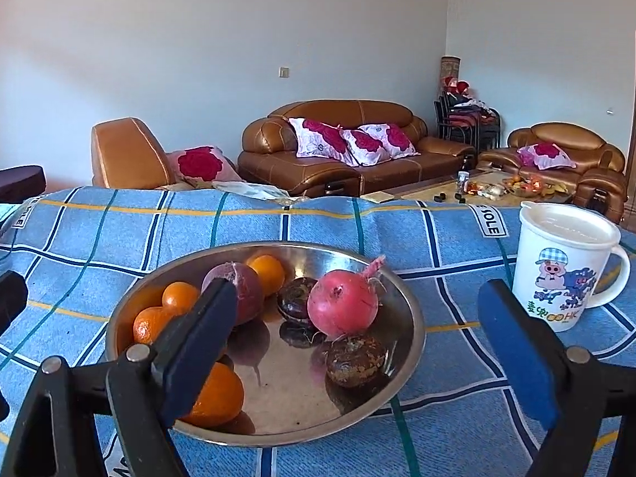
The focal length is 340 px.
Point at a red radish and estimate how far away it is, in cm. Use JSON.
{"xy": [344, 304], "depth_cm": 22.2}
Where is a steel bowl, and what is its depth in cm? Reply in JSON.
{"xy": [291, 404], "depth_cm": 18.5}
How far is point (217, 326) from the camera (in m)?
0.092
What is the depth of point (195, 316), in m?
0.084
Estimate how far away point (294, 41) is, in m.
2.824
